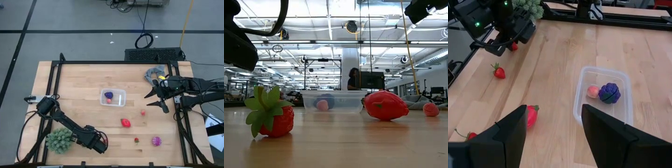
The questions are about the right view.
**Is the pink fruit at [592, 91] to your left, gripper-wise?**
no

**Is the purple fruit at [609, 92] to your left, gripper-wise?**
no

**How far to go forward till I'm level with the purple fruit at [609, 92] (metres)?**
About 0.238 m, forward only.

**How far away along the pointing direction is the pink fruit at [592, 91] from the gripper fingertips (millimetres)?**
That'd be 262 mm.

